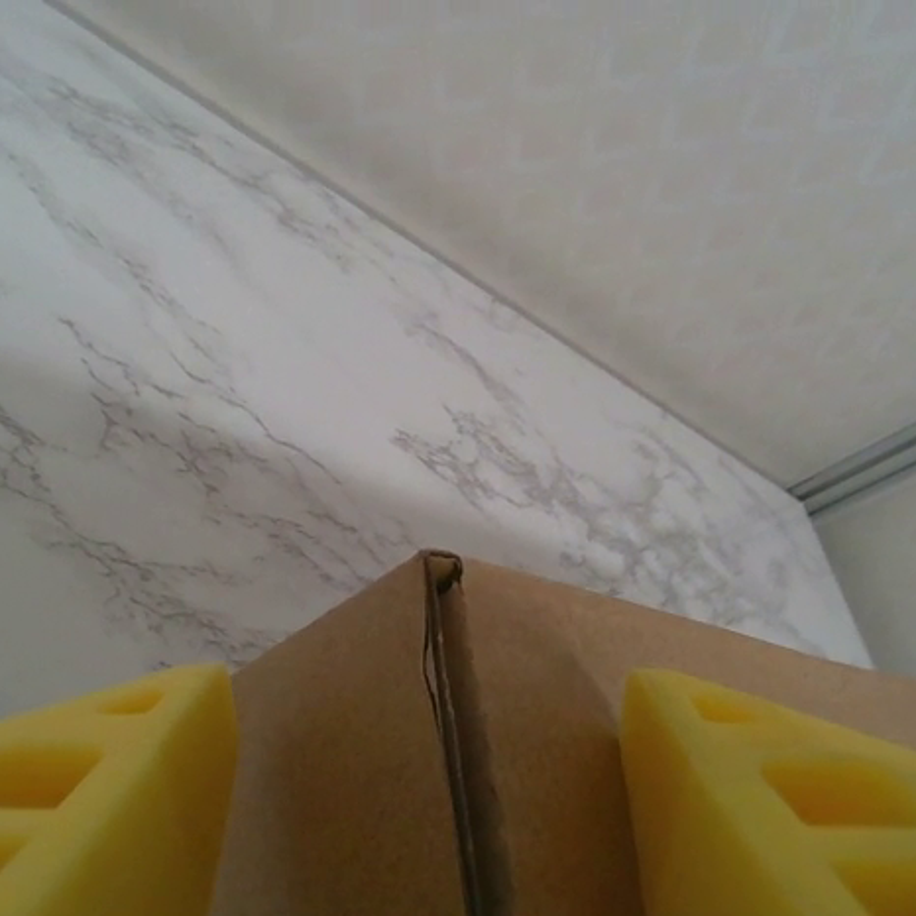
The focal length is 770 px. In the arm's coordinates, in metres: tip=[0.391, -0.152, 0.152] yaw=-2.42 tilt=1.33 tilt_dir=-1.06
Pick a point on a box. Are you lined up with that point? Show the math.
Box: at (431, 795)
Spot straight below the gripper: (425, 708)
Error right in the image ≈ -0.001 m
Error up in the image ≈ -0.011 m
Image right, in the arm's axes = (cos(yaw), sin(yaw)) = (cos(-2.42), sin(-2.42)) = (-0.751, -0.661)
Image up, in the arm's axes = (-sin(yaw), cos(yaw)) = (0.661, -0.751)
Move = error right × image right + error up × image up = -0.001 × (-0.751, -0.661) + (-0.011) × (0.661, -0.751) = (-0.007, 0.009) m
Goal = tip + move = (0.391, -0.152) + (-0.007, 0.009) = (0.384, -0.143) m
Distance to move = √((-0.007)² + 0.009²) = 0.011 m
Lined up (within 0.02 m)? 0.011 < 0.02, so yes
